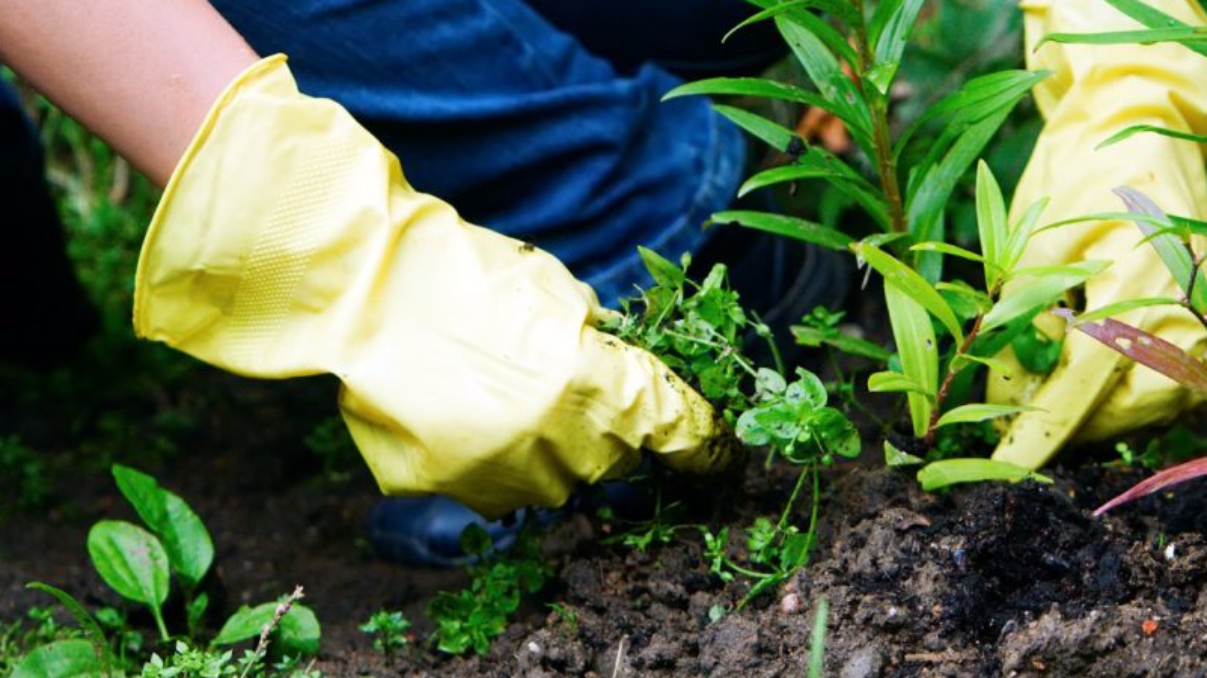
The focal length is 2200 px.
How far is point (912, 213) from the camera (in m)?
0.87
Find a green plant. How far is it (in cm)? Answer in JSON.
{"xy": [745, 404], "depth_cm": 88.9}
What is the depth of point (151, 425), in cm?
119.4
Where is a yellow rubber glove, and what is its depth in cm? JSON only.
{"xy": [398, 311], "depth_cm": 87.9}
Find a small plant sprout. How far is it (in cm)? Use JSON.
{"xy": [152, 589], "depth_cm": 89.7}
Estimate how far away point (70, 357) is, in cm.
126.6
